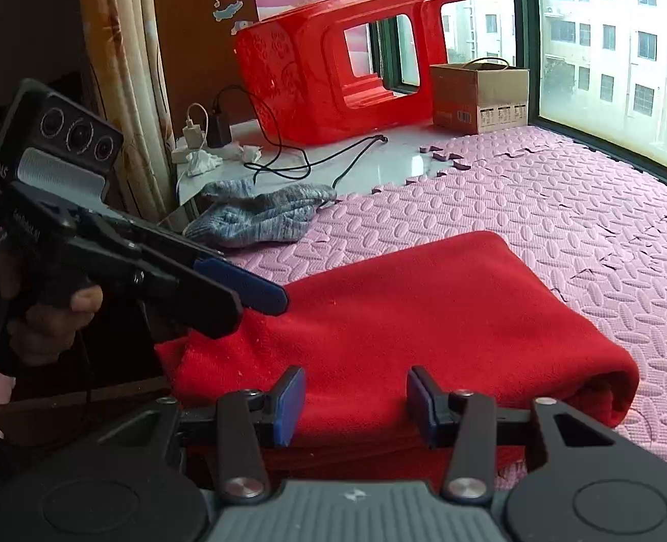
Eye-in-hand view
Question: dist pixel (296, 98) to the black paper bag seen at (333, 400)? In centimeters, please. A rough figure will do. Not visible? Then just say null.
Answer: null

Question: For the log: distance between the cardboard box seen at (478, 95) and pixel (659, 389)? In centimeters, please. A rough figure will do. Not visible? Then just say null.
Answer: 62 centimetres

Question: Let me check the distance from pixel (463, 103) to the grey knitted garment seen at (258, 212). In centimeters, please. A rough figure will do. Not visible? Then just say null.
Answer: 50 centimetres

